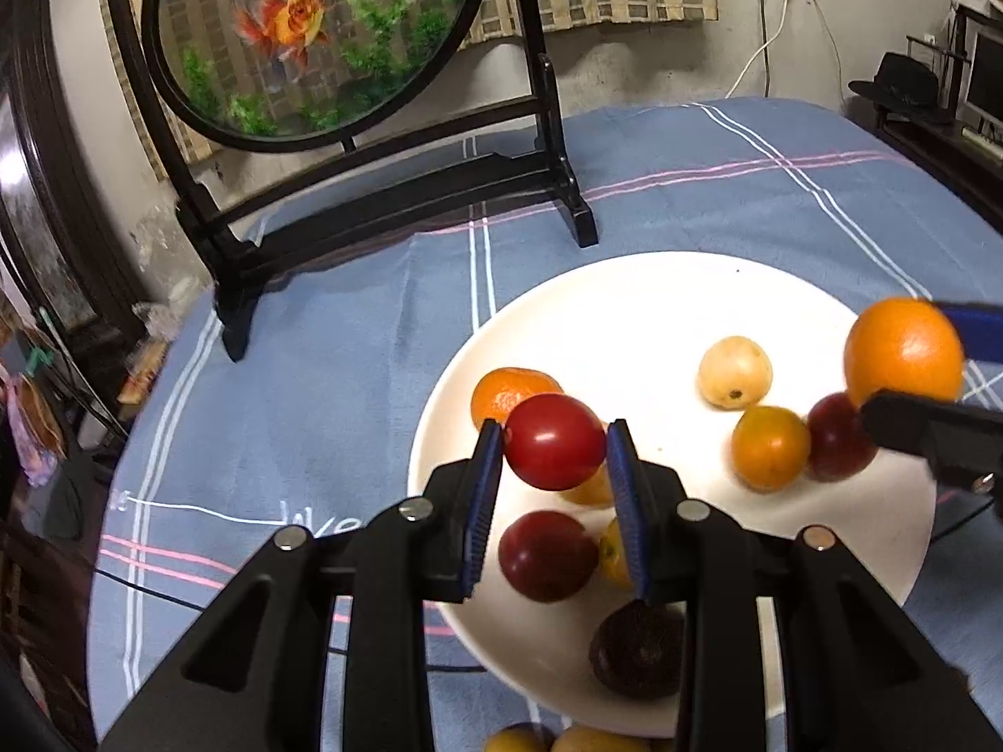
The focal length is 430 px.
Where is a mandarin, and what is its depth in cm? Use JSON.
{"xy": [498, 391], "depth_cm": 18.8}
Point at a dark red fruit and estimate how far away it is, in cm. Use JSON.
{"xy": [546, 555], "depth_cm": 13.9}
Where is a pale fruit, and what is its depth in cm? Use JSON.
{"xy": [733, 372], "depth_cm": 19.0}
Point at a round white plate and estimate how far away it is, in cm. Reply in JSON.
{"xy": [622, 297], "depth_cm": 25.4}
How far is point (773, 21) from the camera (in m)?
0.778
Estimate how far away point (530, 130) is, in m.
0.519
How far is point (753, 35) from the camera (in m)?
0.802
